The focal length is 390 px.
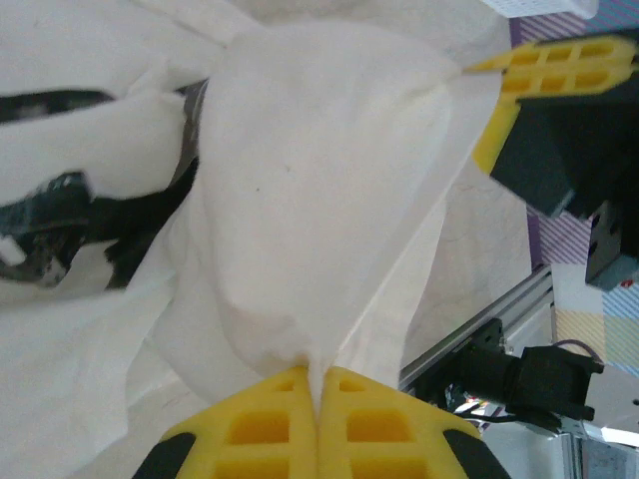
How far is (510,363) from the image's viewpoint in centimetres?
44.9

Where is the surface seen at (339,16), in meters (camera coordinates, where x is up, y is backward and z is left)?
(0.208, -0.360, -0.024)

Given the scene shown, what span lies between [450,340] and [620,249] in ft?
1.246

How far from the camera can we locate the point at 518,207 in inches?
23.81

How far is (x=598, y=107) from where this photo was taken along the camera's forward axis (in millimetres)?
126

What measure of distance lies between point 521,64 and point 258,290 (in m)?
0.146

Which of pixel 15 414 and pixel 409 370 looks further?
pixel 409 370

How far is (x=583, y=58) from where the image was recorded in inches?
5.78

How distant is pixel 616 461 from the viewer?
0.715 metres

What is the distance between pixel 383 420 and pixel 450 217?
445 millimetres

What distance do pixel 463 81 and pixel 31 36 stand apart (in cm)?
22.9

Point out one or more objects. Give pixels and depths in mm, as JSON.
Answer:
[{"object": "cloth", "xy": [319, 180], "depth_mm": 104}]

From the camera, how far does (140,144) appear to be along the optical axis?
8.93 inches

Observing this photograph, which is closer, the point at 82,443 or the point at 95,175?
the point at 95,175

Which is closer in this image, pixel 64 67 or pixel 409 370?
pixel 64 67

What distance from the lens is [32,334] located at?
0.708 feet

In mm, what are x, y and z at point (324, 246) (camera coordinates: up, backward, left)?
(-2, -101, -3)

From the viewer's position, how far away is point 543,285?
0.671 metres
